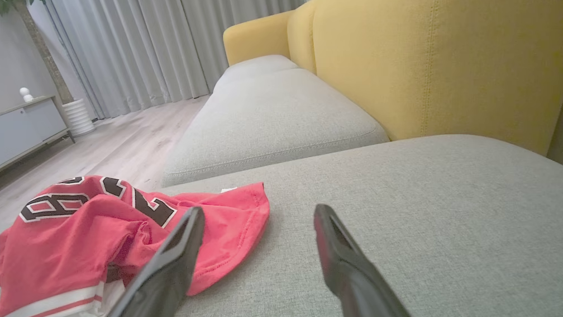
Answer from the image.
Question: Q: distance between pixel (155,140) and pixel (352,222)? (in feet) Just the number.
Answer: 7

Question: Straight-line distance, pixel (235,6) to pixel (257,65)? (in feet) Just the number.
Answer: 6

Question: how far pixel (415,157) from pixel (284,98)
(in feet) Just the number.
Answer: 2

